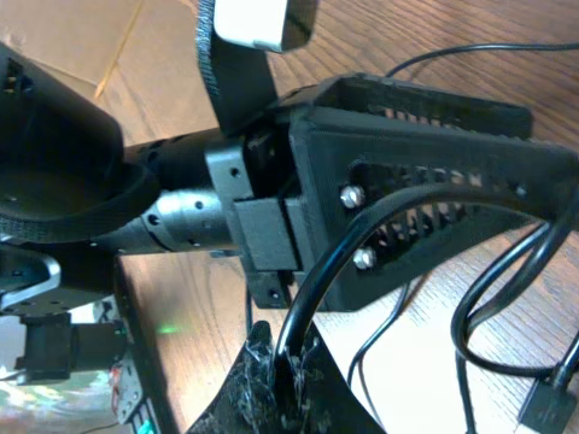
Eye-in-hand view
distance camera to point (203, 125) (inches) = 21.1
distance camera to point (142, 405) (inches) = 18.5
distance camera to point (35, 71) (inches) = 5.0
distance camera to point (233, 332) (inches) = 16.5
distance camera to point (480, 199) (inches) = 4.2
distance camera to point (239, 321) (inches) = 16.4
